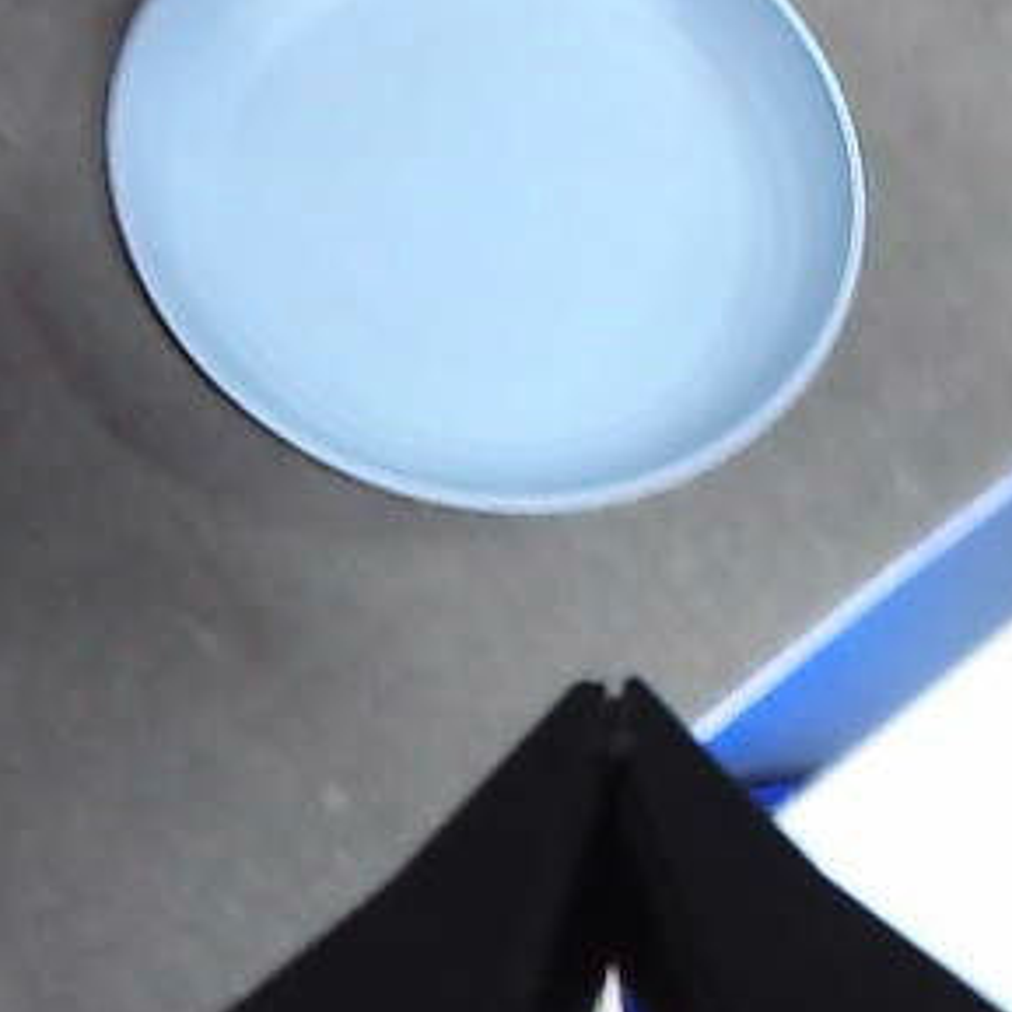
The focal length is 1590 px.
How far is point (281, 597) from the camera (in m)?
0.39
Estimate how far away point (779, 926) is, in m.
0.09
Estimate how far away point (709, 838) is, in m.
0.10
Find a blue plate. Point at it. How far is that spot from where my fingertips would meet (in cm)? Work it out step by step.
Where the fingertips would meet: at (619, 793), depth ≈ 12.3 cm
Blue plate: at (484, 162), depth ≈ 43.9 cm
Forward = object depth − fingertip depth = 43.9 − 12.3 = 31.6 cm
Right of the fingertips ≈ -3.5 cm
Down from the fingertips ≈ -9.9 cm
Straight-line distance = √(forward² + right² + down²) = √(31.6² + (-3.5)² + (-9.9)²) = 33.3 cm
